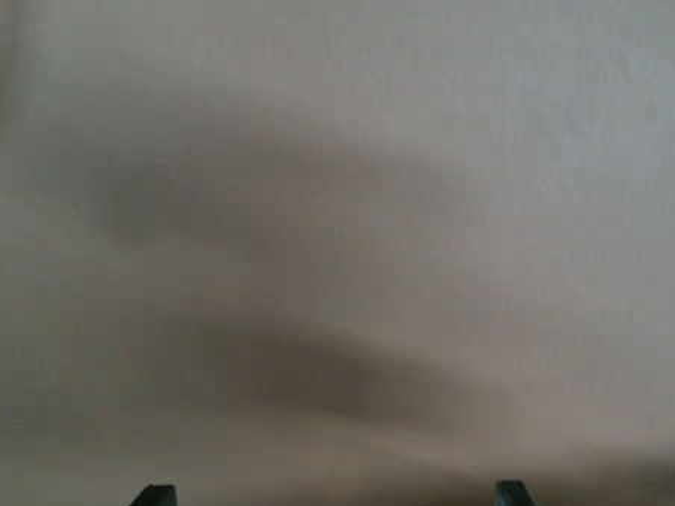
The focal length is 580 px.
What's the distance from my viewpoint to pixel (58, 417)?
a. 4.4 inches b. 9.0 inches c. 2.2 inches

b. 9.0 inches

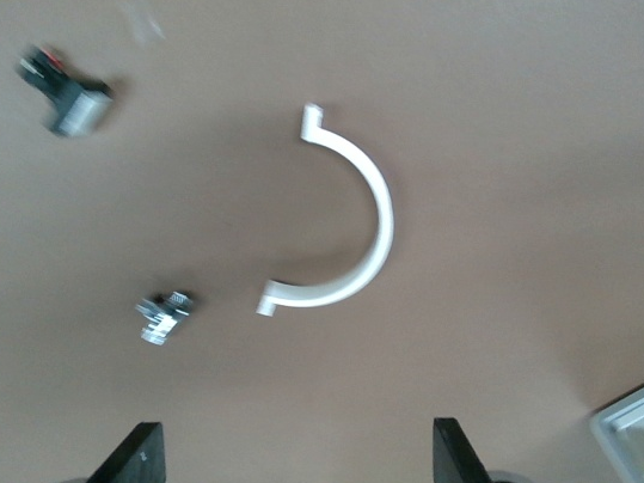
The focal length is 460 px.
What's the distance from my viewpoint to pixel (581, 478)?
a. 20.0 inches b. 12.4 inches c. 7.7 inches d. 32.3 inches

a. 20.0 inches

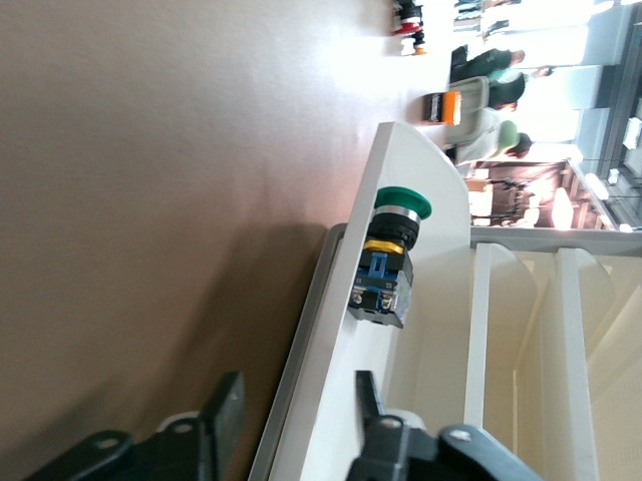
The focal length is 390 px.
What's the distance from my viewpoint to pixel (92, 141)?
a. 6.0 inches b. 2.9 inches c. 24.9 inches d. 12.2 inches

a. 6.0 inches

